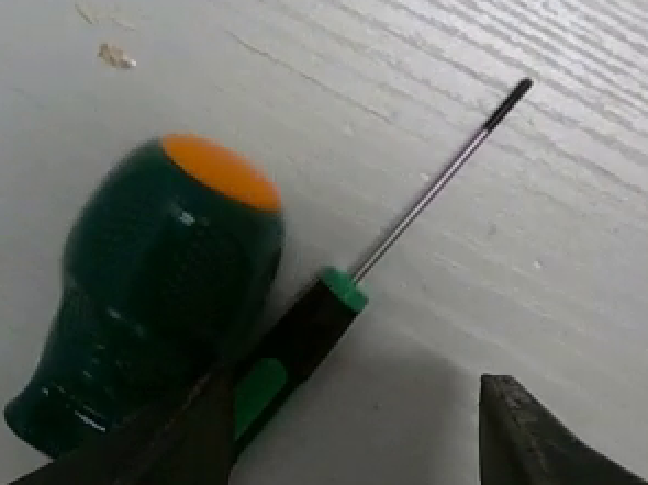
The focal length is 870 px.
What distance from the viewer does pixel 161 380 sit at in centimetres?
14.7

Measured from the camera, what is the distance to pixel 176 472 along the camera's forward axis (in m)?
0.113

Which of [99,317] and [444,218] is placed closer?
[99,317]

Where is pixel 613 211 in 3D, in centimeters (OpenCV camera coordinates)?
(5.5, -0.6, 16.1)

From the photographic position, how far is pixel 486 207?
16.2cm

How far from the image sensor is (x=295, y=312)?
6.31 inches

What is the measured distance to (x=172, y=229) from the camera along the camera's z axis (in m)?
0.139

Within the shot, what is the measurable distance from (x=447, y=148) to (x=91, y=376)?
2.97 inches

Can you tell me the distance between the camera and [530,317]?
0.539ft

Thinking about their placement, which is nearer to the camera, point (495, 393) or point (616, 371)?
point (495, 393)

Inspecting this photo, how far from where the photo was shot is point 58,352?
14.5cm

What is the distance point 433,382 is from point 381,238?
0.100 feet

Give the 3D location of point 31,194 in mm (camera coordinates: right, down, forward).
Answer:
(-55, -9, 167)

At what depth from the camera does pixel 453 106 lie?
16.1cm

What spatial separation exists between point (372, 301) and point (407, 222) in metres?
0.017

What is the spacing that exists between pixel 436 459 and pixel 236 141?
0.240 feet

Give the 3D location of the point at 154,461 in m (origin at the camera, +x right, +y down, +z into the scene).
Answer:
(-0.020, 0.026, 0.103)

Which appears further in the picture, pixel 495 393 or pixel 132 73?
pixel 132 73

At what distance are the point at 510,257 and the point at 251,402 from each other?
5.6 cm

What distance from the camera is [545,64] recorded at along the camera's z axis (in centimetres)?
15.9

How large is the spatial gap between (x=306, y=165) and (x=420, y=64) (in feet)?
0.092
